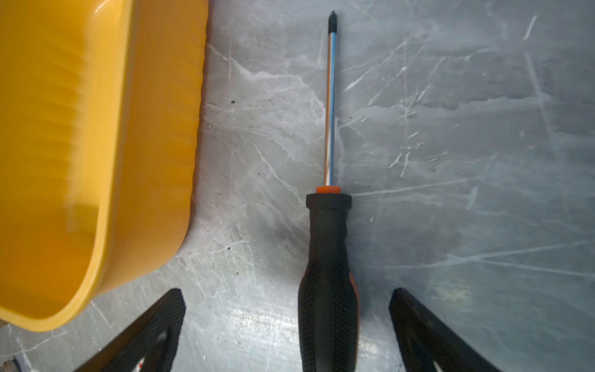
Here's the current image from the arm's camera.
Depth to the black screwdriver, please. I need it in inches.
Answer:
About 3.9 inches
